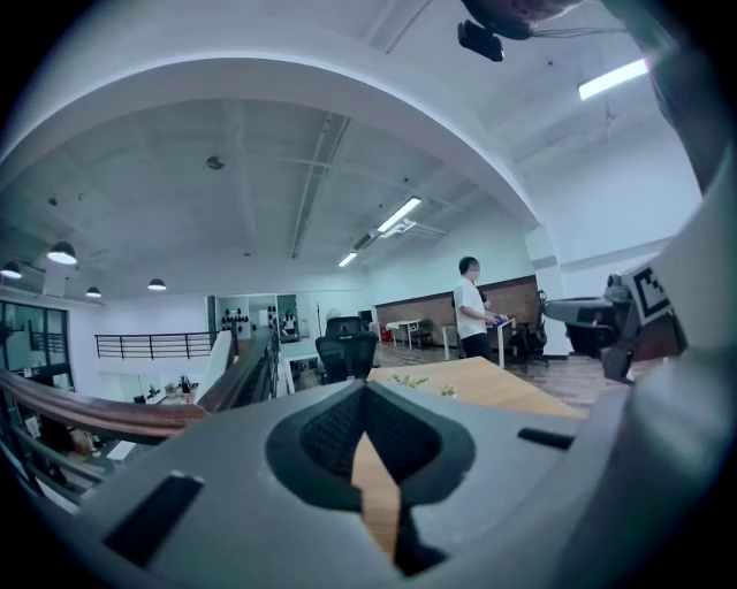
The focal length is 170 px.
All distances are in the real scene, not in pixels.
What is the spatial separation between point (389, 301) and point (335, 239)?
2772 millimetres

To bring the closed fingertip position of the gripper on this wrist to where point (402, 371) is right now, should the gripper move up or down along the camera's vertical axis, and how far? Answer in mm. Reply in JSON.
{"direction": "down", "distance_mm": 468}

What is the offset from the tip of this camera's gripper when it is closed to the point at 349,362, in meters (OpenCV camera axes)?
(-0.169, 0.545, 1.345)

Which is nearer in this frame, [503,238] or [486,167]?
[486,167]

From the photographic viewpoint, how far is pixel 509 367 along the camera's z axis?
88.54 inches

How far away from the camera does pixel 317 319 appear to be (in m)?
5.294

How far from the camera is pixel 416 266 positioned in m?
4.868

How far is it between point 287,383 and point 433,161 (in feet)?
14.515

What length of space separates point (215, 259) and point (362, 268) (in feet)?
16.285

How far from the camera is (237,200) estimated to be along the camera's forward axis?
8.755 ft

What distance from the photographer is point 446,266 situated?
4.019m

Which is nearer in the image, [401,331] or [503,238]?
[503,238]

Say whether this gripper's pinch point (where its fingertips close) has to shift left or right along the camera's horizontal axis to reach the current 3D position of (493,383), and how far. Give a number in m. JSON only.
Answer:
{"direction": "right", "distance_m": 0.594}

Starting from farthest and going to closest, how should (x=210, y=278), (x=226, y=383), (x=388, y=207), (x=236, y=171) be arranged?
(x=210, y=278)
(x=388, y=207)
(x=236, y=171)
(x=226, y=383)

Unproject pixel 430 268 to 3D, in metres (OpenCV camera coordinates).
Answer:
(1.650, -0.690, 4.461)

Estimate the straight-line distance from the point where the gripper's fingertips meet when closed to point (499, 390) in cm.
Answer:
84.1

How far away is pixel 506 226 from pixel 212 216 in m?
6.060

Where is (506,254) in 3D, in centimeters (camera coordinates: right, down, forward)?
(263.0, -75.8, 277.6)

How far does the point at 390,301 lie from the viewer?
6003 millimetres

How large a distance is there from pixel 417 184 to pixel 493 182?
2083 mm

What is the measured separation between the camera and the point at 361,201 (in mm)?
3425

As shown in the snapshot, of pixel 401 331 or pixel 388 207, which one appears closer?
pixel 388 207

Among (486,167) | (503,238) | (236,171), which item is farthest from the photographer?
(503,238)

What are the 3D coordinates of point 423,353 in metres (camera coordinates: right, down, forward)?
(1.353, 1.461, 4.051)

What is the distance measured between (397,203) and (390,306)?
3.506 metres

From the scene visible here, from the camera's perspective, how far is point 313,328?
17.202ft

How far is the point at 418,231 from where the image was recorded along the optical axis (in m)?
3.849
